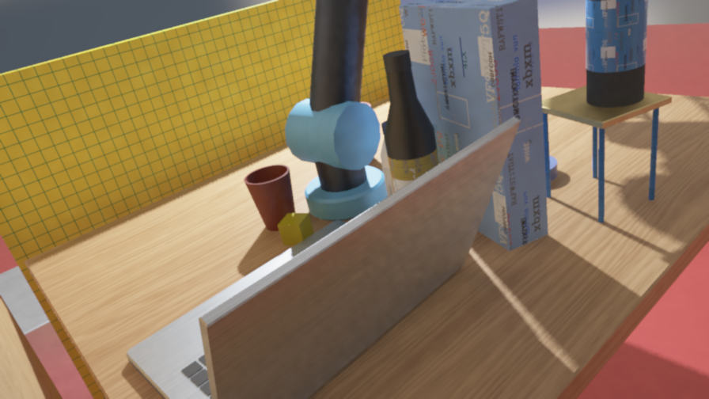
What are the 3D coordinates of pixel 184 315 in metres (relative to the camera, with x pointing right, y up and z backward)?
(-0.193, -0.132, -0.598)

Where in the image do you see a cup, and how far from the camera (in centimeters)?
(271,193), 73.2 centimeters

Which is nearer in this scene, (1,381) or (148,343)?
(1,381)

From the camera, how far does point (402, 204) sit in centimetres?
37.2

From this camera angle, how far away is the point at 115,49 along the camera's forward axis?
36.67 inches

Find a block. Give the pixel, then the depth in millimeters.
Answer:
(295, 228), 702 millimeters

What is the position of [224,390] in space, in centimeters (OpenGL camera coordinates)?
(-8.3, -12.1, -33.3)

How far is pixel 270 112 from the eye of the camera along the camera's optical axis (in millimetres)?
1159

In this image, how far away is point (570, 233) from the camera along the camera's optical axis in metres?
0.613

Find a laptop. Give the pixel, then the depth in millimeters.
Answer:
[329, 290], 365 millimeters

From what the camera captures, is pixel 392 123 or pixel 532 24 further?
pixel 392 123

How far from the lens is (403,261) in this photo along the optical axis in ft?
1.445

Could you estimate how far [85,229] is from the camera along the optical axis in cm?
96.3

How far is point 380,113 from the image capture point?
1182 millimetres

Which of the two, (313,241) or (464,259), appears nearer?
(464,259)

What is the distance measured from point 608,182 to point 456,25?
1.052 ft

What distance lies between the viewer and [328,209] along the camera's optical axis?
2.454 feet

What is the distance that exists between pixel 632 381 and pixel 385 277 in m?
1.213

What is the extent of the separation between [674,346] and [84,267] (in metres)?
1.447

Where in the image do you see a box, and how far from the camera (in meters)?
(482, 91), 0.545 meters

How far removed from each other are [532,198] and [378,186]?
23.7 centimetres
